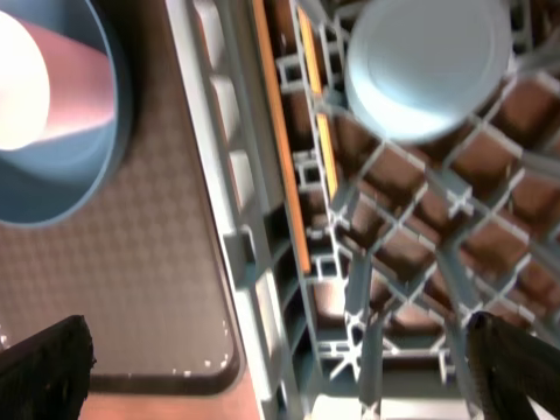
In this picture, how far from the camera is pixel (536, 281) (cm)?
25.0 cm.

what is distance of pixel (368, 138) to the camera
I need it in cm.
25.4 cm.

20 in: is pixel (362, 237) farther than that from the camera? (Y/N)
N.

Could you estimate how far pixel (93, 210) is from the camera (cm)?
32.5 cm.

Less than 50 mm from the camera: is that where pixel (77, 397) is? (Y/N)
N.

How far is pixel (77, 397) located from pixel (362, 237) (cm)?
21.4 cm.

